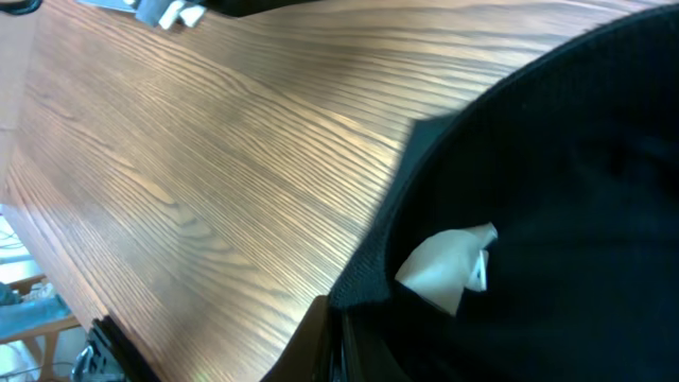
**What's the camera depth reading for pixel (87, 214), in inches? Roughly is fine. Use a full sentence.**
In this image, the depth of pixel (87, 214) is roughly 19 in.

**What's the camera depth reading for pixel (181, 176), in inches? Roughly is fine. Use a full sentence.**
In this image, the depth of pixel (181, 176) is roughly 15 in.

**What's the camera depth reading for pixel (204, 113), in inches? Roughly is fine. Use a full sentence.**
In this image, the depth of pixel (204, 113) is roughly 15 in.

**What's the camera depth reading for pixel (317, 192), in inches? Roughly is fine. Use a full sentence.**
In this image, the depth of pixel (317, 192) is roughly 12 in.

**What's the camera depth reading for pixel (71, 166), in inches? Roughly is fine. Use a full sentence.**
In this image, the depth of pixel (71, 166) is roughly 20 in.

**What's the camera depth reading for pixel (227, 34), in inches? Roughly is fine. Use a full sentence.**
In this image, the depth of pixel (227, 34) is roughly 14 in.

